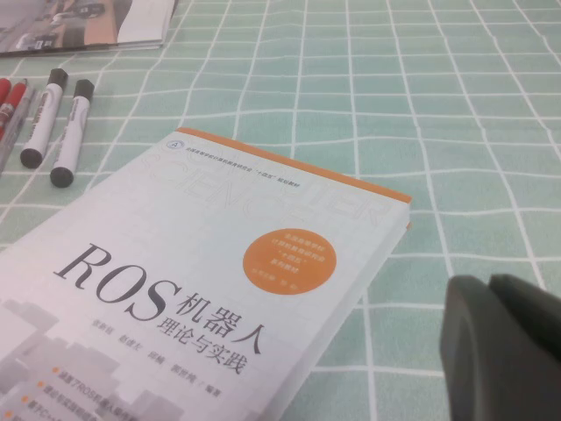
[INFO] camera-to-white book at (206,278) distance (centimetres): 29.1
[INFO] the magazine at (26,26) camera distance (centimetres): 63.0
